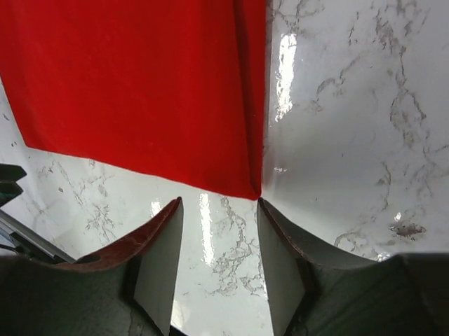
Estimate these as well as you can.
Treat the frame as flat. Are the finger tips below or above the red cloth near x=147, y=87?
below
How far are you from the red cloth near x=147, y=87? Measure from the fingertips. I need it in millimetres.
78 millimeters
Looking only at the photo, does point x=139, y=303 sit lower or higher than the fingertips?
lower
